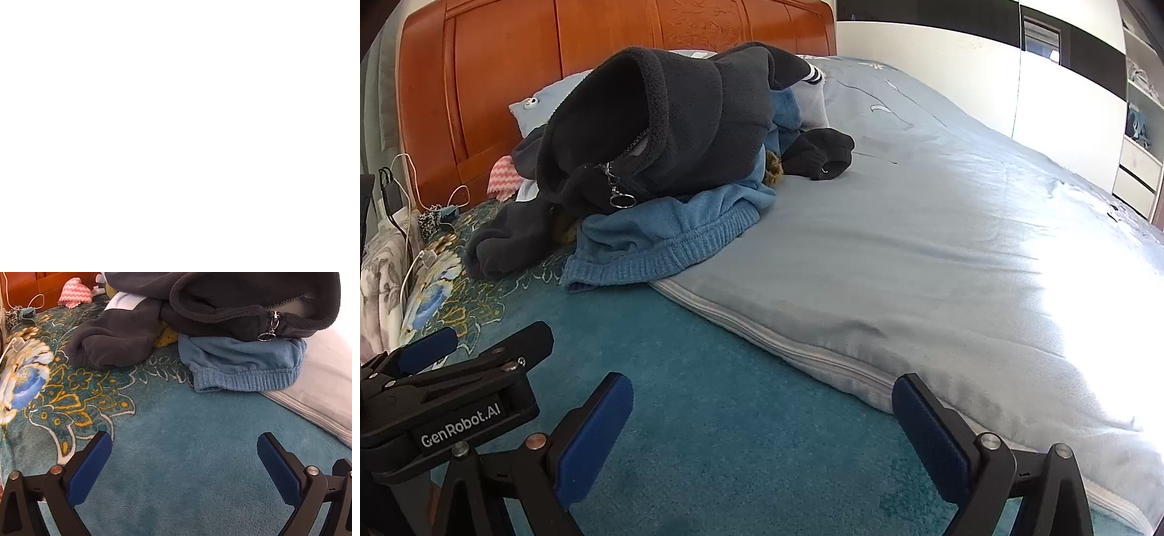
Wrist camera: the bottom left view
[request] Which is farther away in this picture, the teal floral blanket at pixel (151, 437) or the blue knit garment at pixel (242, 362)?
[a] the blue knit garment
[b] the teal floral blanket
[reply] [a]
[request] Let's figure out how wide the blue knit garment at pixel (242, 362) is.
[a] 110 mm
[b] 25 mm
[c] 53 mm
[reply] [c]
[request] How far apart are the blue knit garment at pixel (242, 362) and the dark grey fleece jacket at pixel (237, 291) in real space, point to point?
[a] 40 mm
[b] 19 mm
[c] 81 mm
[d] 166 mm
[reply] [c]
